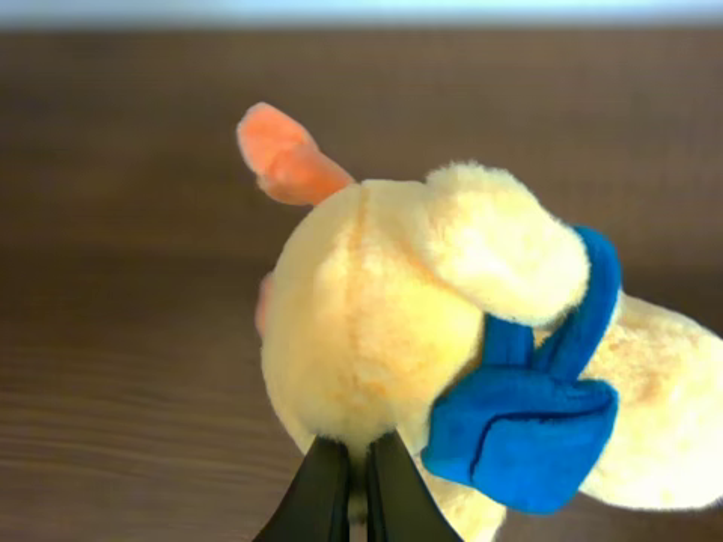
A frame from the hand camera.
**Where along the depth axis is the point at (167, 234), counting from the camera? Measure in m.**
0.237 m

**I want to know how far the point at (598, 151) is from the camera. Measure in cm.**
23.0 cm

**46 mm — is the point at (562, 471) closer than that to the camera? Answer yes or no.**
No

